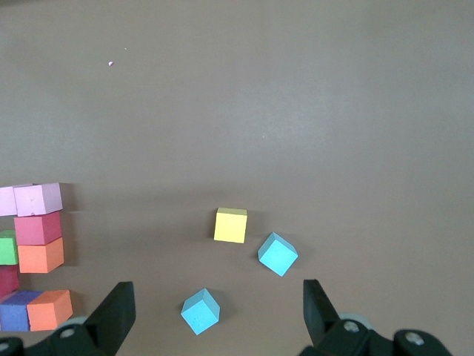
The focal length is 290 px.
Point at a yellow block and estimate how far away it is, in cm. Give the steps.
Location: (231, 220)
Endpoints: (215, 223), (245, 226)
Size in the image = √((245 − 215)² + (226 − 223)²) = 30 px
Real size ≈ 6.1 cm
Depth = focal length × real size ÷ size in the image = 290 × 6.1 ÷ 30 = 59.0 cm
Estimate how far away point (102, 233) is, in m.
0.660
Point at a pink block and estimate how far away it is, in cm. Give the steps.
Location: (40, 199)
Endpoints: (36, 185), (40, 214)
Size in the image = √((40 − 36)² + (214 − 185)²) = 29 px
Real size ≈ 6.0 cm
Depth = focal length × real size ÷ size in the image = 290 × 6.0 ÷ 29 = 60.0 cm
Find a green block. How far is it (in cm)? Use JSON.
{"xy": [9, 248], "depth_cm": 59.9}
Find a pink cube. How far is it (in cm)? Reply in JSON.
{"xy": [7, 194], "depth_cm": 57.4}
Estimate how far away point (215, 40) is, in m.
0.613
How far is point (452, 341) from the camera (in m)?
0.682
